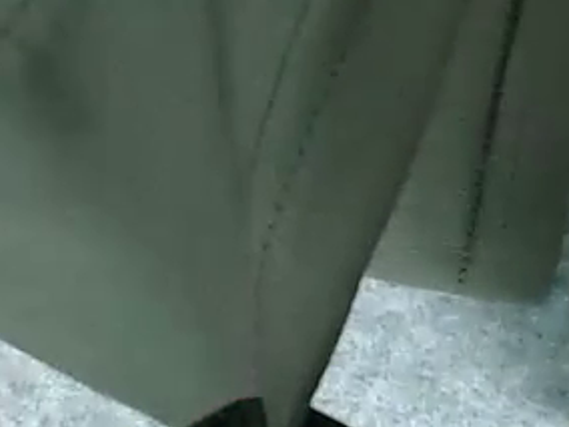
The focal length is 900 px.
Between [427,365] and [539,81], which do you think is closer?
[539,81]

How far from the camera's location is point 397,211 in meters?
0.174

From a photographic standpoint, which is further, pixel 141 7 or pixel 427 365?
pixel 427 365

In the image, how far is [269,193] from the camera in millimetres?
168

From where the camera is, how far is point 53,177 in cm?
17.1

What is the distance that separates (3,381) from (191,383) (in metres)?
0.045

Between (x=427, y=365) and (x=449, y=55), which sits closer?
(x=449, y=55)

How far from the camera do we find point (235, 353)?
0.589 ft

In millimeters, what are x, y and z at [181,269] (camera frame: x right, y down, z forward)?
(-20, 11, 175)

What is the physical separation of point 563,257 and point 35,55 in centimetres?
11.0

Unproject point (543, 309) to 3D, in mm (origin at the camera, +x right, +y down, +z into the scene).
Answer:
(55, 20, 187)

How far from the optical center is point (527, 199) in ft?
0.585

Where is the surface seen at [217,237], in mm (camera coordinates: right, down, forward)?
(-13, 5, 173)

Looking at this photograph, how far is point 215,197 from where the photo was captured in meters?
0.171

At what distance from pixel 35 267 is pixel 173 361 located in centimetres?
3.3

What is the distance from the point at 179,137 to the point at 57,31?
0.092ft

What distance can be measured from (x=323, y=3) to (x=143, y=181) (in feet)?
0.153

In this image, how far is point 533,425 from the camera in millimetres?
195

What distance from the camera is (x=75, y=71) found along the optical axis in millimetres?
167

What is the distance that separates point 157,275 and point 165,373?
0.072 ft

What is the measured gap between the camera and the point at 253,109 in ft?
0.541
